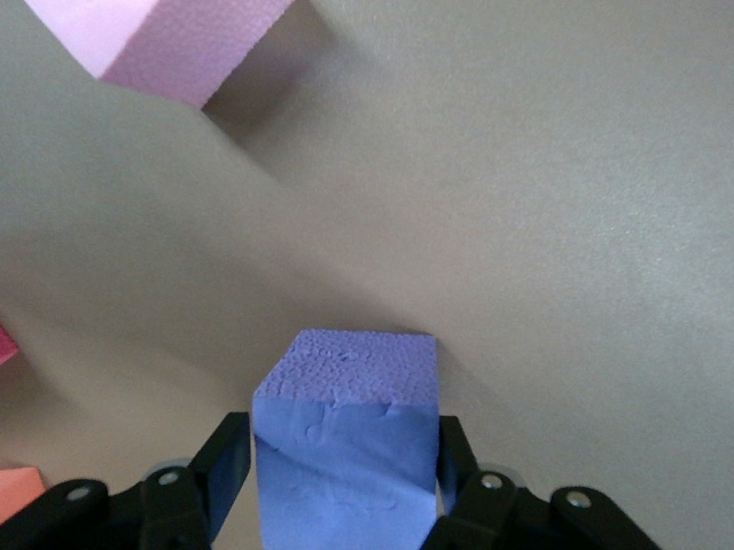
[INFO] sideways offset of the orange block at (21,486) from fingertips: Left 166 mm.
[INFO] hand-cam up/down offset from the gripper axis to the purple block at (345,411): Up 26 mm.
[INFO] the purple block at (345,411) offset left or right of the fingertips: Right 3 mm.
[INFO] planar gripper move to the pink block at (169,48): Left 49 mm, up 133 mm.
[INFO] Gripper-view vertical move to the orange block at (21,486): Down.
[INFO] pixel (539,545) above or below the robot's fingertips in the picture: Below.
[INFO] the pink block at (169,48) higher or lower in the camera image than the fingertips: Higher.
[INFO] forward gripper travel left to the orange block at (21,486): 55 mm.
